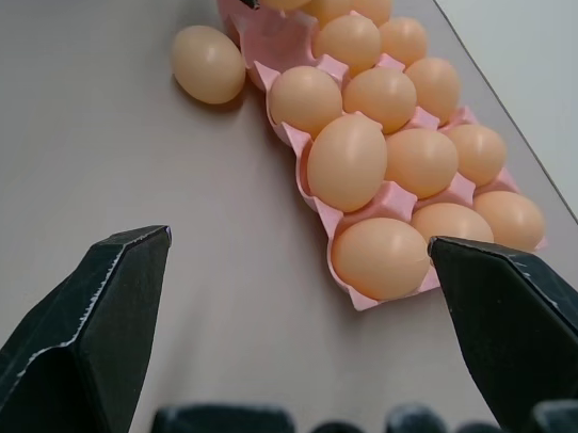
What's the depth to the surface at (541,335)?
6.6 cm
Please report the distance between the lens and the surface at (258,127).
25.4 cm
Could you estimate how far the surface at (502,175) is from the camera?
25.0 cm
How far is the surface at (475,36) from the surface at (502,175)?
19.6 cm
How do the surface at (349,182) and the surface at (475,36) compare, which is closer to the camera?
The surface at (349,182)
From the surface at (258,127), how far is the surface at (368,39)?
8.3 cm
